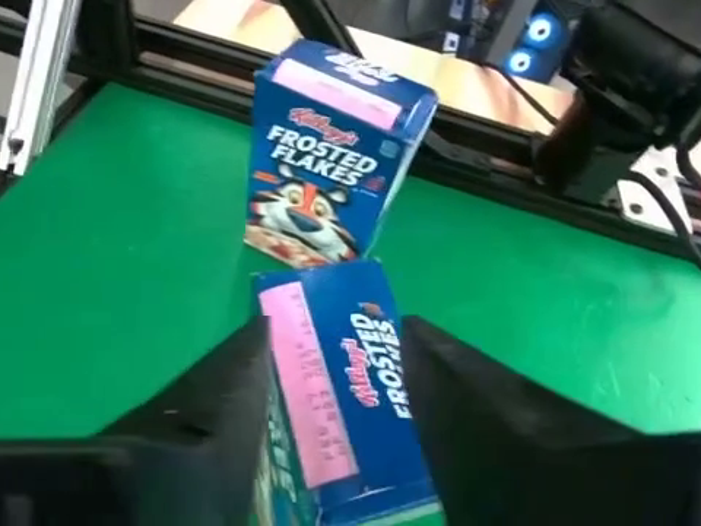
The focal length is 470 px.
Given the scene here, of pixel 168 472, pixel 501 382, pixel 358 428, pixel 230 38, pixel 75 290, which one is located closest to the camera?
pixel 168 472

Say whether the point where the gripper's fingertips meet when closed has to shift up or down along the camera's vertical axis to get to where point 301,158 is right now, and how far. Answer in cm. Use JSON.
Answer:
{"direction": "up", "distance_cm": 6.7}

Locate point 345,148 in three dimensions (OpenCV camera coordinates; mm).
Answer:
(-3, -50, 208)

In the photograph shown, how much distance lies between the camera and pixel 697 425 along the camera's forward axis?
29.4 centimetres

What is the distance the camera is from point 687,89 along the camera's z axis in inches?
10.65

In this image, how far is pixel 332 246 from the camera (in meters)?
0.258

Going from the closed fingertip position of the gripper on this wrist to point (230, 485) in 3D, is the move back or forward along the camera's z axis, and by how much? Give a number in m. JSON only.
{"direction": "back", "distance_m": 0.045}

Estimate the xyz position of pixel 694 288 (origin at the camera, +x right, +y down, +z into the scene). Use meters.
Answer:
(0.241, 0.018, 0.360)

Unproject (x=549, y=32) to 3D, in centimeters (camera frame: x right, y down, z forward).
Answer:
(62.6, -72.9, 156.4)

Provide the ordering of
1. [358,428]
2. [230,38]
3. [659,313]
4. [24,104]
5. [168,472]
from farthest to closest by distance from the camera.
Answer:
[230,38]
[659,313]
[24,104]
[358,428]
[168,472]

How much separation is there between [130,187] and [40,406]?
14.7cm

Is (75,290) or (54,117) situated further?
(54,117)

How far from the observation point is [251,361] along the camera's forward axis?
79 mm

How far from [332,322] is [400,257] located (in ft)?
0.617

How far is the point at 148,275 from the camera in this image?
0.265 meters

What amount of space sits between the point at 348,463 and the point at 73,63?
361 millimetres

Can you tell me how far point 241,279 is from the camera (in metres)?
0.278

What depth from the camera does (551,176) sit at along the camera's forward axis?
358 mm

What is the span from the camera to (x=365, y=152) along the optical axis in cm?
20.5

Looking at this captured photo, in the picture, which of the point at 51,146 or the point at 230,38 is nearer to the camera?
the point at 51,146

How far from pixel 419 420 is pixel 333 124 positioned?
0.462 ft

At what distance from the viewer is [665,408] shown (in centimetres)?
29.6

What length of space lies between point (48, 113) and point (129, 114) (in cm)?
5.6

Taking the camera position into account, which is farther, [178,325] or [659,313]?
[659,313]

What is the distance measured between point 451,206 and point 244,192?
5.90 inches

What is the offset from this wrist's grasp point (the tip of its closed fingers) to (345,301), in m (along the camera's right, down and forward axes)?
(0.000, -0.007, 0.028)

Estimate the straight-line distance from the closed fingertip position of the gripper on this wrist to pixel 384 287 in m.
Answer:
0.038
